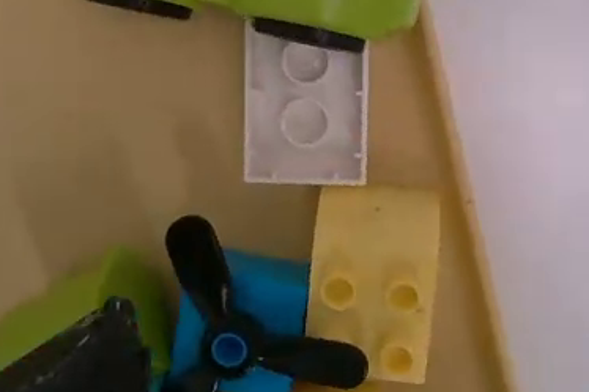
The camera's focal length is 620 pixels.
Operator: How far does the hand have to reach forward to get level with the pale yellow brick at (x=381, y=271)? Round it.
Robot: The pale yellow brick at (x=381, y=271) is 0.05 meters ahead.
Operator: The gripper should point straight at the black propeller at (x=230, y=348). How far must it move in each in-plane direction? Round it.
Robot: Approximately 0.03 meters to the left and 0.05 meters down.
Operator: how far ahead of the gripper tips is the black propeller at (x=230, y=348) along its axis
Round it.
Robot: 0.04 meters forward.
